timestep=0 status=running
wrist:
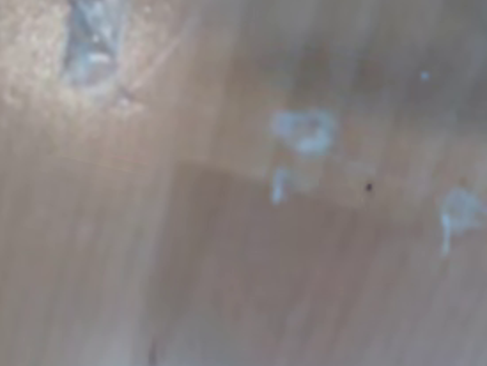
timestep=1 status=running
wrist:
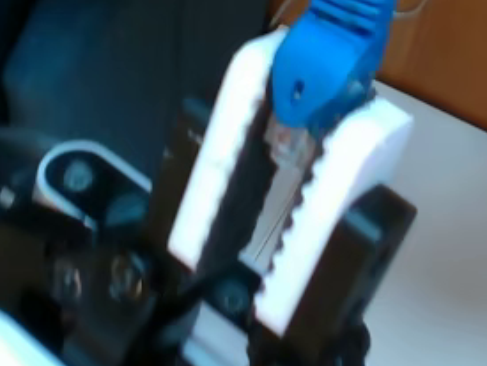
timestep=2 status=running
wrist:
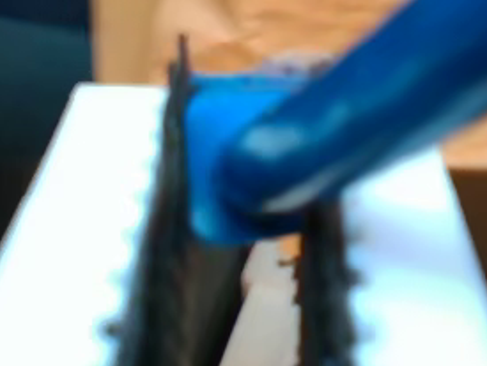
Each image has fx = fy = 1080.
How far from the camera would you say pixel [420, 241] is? 8.3 centimetres
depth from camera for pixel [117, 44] 51.7 centimetres
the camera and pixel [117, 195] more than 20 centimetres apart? nope
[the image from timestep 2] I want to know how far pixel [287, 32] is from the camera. 45.5 centimetres
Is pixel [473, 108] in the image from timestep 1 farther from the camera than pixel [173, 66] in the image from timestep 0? yep
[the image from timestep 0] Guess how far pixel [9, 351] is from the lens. 14.2 centimetres
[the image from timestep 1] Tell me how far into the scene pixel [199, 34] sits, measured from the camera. 169.8 centimetres
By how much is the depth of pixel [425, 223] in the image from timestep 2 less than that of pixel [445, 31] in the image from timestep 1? 199.7 centimetres
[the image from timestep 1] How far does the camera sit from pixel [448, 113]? 218.4 centimetres
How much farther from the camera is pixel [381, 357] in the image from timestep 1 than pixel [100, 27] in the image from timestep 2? 128.4 centimetres
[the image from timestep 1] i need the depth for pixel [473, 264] 193.8 centimetres
